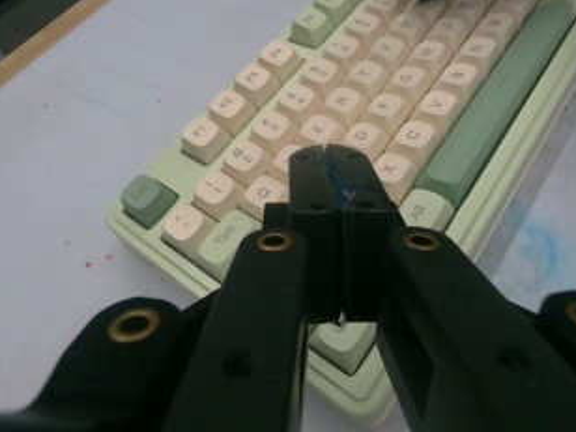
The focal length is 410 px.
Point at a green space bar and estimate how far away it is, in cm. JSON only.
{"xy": [453, 171], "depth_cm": 15.1}
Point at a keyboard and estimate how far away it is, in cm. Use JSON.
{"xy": [423, 81], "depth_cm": 17.8}
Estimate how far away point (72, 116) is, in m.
0.288
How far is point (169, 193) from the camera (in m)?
0.176
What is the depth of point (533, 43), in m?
0.175
